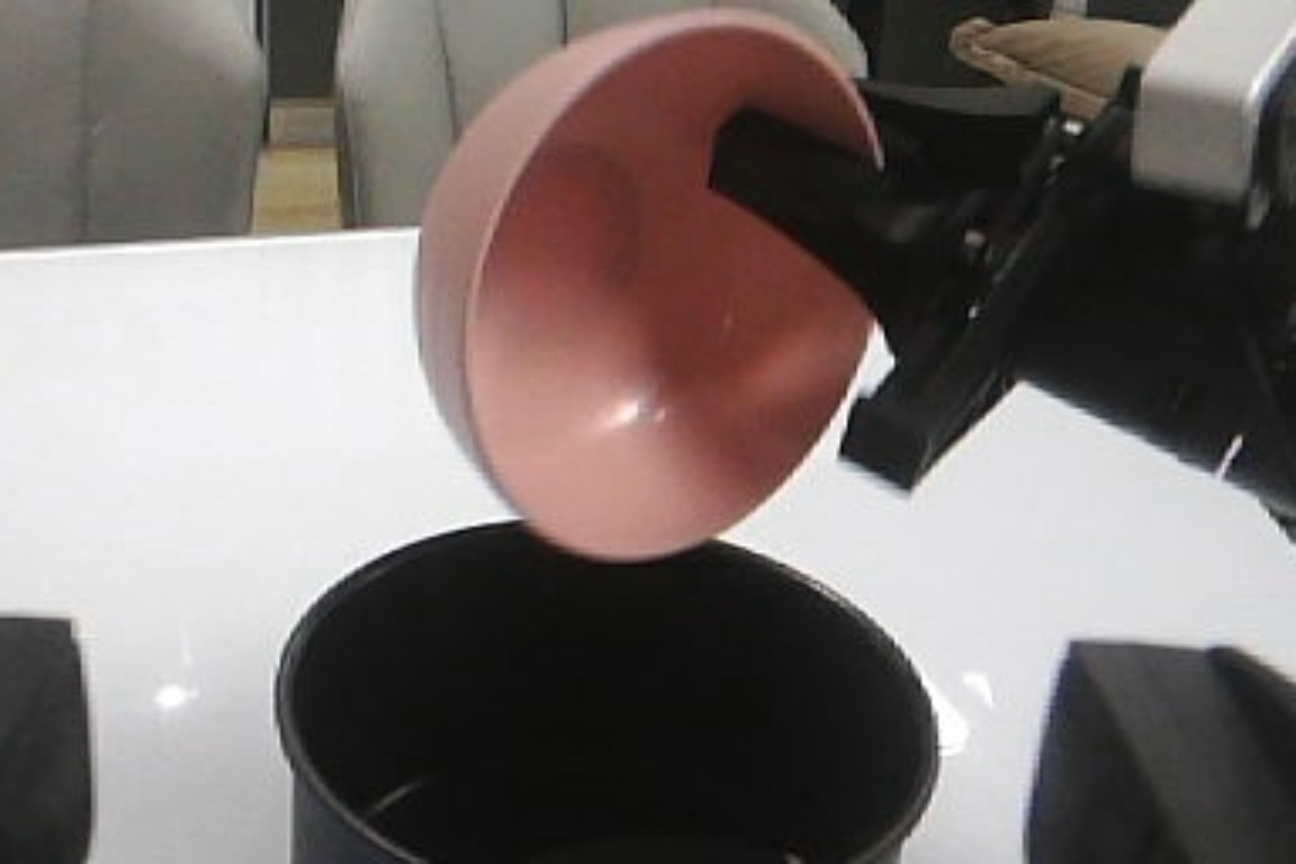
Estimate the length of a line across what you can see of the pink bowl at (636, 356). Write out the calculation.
True size ≈ 12.9 cm
Edge pixels: (633, 559), (655, 19)
Apparent size = √((655 − 633)² + (559 − 19)²) = 540 px
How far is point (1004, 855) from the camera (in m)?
0.506
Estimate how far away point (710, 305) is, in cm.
44.4
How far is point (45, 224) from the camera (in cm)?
132.4
